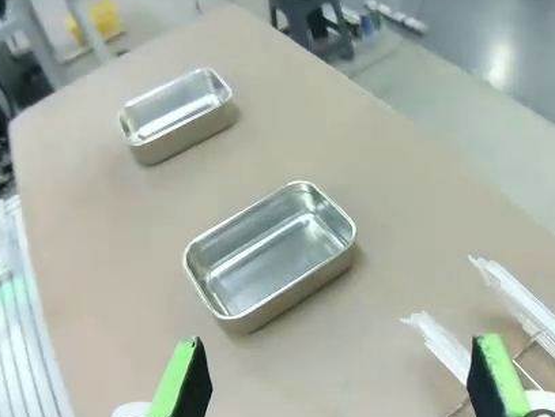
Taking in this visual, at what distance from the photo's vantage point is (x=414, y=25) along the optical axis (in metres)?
2.49

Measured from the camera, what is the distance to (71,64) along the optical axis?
2994 millimetres

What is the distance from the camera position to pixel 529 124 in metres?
1.87

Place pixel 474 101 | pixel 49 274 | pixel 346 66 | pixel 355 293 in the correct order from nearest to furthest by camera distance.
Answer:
pixel 355 293
pixel 49 274
pixel 474 101
pixel 346 66

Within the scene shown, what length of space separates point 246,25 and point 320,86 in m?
0.31

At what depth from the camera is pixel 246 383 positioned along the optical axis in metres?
0.51

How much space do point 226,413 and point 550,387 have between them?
33.6cm

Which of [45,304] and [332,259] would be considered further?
[45,304]

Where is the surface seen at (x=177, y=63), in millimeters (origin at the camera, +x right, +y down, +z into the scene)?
(-208, -296, 972)

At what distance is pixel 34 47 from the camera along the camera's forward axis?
208.7cm

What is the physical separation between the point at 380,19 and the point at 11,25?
1921 millimetres

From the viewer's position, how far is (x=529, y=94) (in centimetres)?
197.8

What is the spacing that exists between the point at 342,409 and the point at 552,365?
0.22 metres

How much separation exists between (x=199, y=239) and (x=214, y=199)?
0.12 m

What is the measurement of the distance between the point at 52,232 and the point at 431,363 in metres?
0.59

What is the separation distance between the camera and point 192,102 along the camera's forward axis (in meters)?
0.85

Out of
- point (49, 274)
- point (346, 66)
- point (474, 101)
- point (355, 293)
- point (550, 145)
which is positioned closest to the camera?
point (355, 293)

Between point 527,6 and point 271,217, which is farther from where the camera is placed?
point 527,6

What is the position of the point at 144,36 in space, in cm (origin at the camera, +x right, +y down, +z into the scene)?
(-89.5, -113.9, 308.3)

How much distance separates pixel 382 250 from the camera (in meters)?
0.58

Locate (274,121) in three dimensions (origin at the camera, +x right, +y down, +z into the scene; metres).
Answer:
(-0.006, -0.137, 0.777)

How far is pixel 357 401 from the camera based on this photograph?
1.538 feet

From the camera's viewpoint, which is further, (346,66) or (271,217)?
(346,66)
